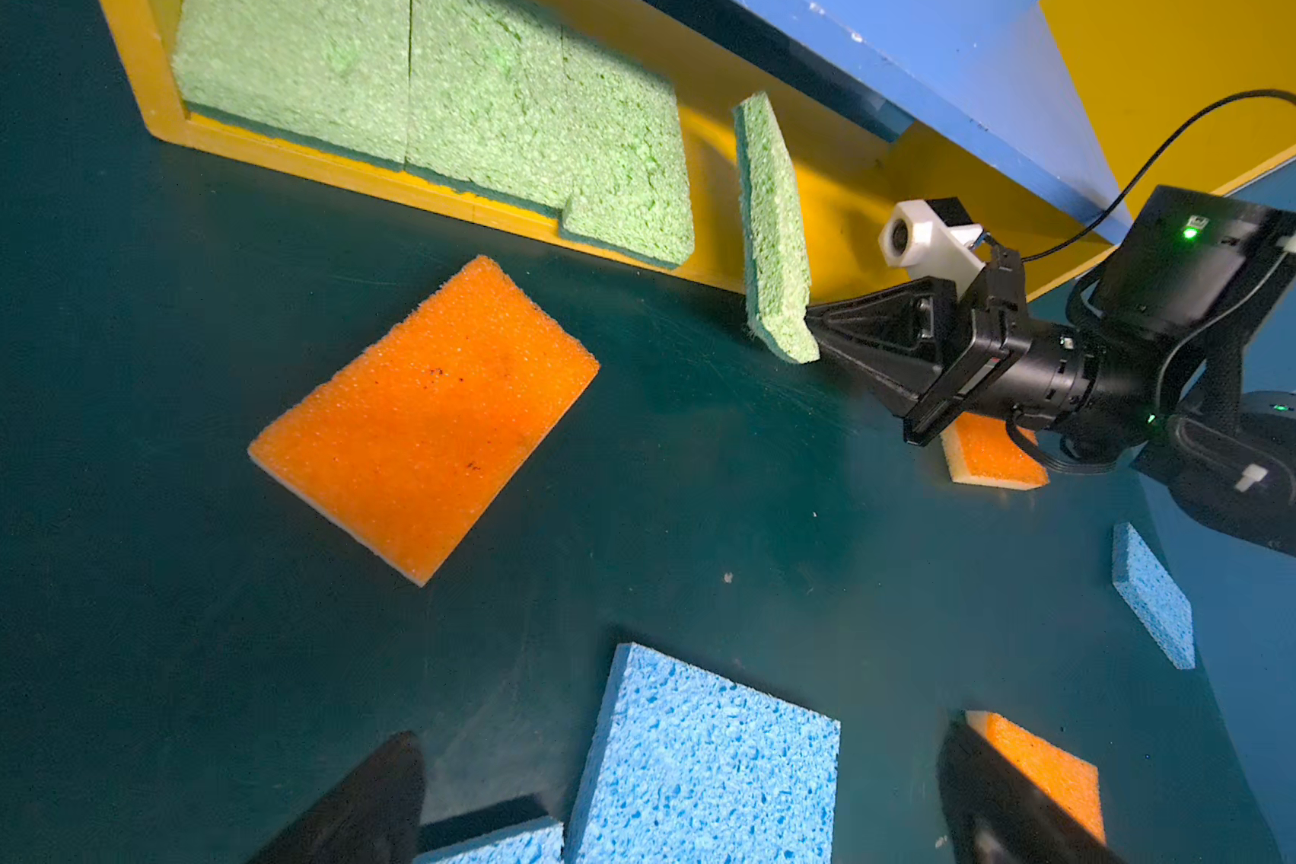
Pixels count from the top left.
open gripper how much for the green sponge located at [775, 247]? Give it in inches. Leave out the unit.
Answer: 1.3
length the small orange sponge located at [405, 443] please
Give it in inches. Leave out the unit.
Answer: 4.3
Not the pixel distance, the real one: how far is the blue sponge located at [714, 763] from the small orange sponge located at [405, 443]? Give it in inches. Leave out the unit.
Answer: 6.7
Of the two, the small orange sponge located at [405, 443] and the green sponge located at [775, 247], which one is farther back?
Answer: green sponge
Camera distance of the blue sponge located at [714, 763]? Give it in inches. Leave out the unit.
Answer: 8.4
